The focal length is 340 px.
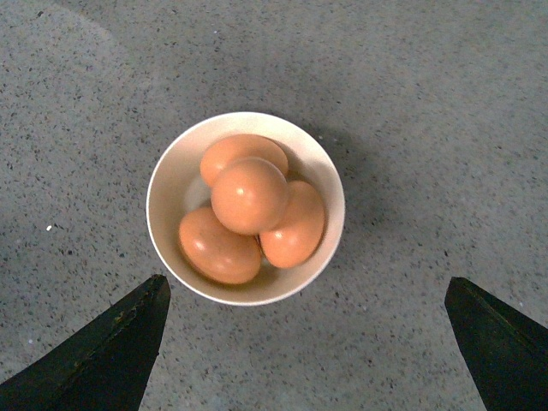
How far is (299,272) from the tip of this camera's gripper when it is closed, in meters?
0.107

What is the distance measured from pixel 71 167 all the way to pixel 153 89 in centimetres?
8.5

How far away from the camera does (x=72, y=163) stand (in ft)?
0.814

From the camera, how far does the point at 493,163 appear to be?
27.1cm

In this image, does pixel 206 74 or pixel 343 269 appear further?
pixel 206 74

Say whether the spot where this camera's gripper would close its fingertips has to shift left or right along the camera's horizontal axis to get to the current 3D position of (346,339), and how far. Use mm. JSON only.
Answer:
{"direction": "right", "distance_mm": 42}

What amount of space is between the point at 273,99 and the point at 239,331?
17.6 cm

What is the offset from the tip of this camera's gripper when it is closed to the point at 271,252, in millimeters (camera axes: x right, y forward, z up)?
(-10, 110, -4)

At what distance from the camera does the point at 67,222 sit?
0.239 m

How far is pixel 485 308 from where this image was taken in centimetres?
8.2

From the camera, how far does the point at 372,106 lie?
27.5cm

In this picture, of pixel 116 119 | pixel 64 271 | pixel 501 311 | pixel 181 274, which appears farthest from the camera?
pixel 116 119

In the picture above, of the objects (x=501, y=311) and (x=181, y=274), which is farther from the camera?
(x=181, y=274)

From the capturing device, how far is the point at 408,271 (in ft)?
0.808

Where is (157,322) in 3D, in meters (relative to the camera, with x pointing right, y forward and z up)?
(-0.032, 0.093, -0.031)

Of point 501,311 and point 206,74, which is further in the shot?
point 206,74

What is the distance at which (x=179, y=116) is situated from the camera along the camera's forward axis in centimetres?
26.1

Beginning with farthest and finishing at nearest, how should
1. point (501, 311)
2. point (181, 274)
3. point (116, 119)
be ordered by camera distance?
1. point (116, 119)
2. point (181, 274)
3. point (501, 311)

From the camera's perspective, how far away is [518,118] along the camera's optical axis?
11.09 inches

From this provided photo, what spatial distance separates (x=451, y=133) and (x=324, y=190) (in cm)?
13.2

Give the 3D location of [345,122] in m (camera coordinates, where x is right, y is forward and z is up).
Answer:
(0.056, 0.270, 0.069)

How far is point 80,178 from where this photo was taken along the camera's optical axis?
0.246 m

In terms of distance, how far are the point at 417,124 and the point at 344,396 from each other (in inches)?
8.28

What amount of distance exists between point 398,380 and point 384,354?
19mm

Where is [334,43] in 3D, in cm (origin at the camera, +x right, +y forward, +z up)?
(5.1, 28.6, 14.0)

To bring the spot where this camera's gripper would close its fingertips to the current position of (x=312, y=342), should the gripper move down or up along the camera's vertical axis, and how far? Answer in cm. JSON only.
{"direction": "down", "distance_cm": 6.8}

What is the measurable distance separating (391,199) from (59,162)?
0.814 feet
